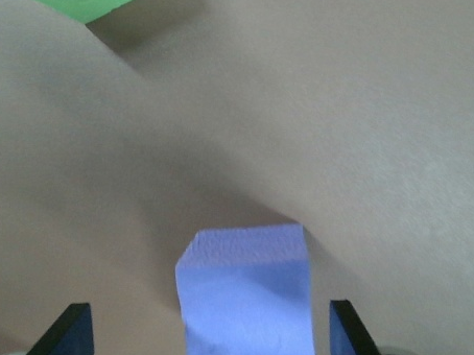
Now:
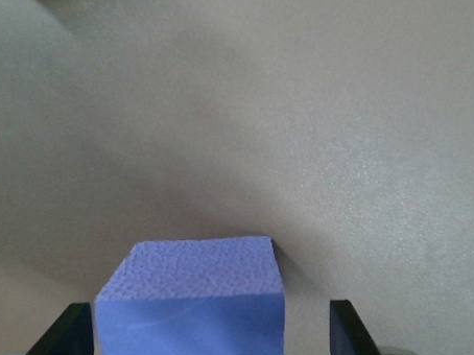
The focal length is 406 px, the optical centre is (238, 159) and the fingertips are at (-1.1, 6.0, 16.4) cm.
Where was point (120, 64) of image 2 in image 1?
[178, 96]
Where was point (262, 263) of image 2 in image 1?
[294, 242]
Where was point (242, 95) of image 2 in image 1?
[272, 114]
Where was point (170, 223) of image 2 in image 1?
[223, 216]
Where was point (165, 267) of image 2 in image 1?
[222, 246]
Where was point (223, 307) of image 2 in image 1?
[265, 271]
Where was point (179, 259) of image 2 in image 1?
[231, 241]
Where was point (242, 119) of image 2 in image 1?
[273, 132]
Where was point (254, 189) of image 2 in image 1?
[286, 186]
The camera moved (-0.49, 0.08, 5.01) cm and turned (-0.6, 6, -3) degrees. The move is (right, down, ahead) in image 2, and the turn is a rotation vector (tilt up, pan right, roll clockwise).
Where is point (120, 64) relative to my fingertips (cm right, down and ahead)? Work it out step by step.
Same point in image 1: (178, 96)
Lens distortion: small
With the camera's turn undone = (178, 96) rotated by (0.6, -6, 3) degrees = (137, 86)
Parallax in y = 86 - 64 = 22 px
Pixels from centre = 86 - 159 = -73 px
Depth = (focal length · move down - pixels from centre · move ahead) / parallax = (406 · 0.08 - (-73) · 5.01) / 22 = (32.48 - (-365.73)) / 22 = 398.21 / 22 = 18.1 cm
Right of the camera = (x - centre x) · depth / focal length = (120 - 238) · 18.1 / 406 = -5.3 cm
Down from the camera = (y - centre y) · depth / focal length = (64 - 159) · 18.1 / 406 = -4.2 cm
From the fingertips = (right, down, depth) - fingertips = (-5.3, -4.2, 18.1) - (-1.1, 6.0, 16.4) = (-4.2, -10.2, 1.7) cm
Is that point where the fingertips would close? no
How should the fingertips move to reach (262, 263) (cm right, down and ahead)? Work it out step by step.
Same point in image 1: (294, 242)
Lens distortion: small
With the camera's turn undone = (294, 242) rotated by (0.6, -6, 3) degrees = (247, 239)
Parallax in y = 239 - 263 = -24 px
Pixels from centre = 239 - 159 = 80 px
Depth = (focal length · move down - pixels from centre · move ahead) / parallax = (406 · 0.08 - 80 · 5.01) / (-24) = (32.48 - 400.8) / (-24) = -368.32 / (-24) = 15.3 cm
Right of the camera = (x - centre x) · depth / focal length = (262 - 238) · 15.3 / 406 = 0.9 cm
Down from the camera = (y - centre y) · depth / focal length = (263 - 159) · 15.3 / 406 = 3.9 cm
From the fingertips = (right, down, depth) - fingertips = (0.9, 3.9, 15.3) - (-1.1, 6.0, 16.4) = (2.0, -2.1, -1.1) cm
Is that point where the fingertips would close? no
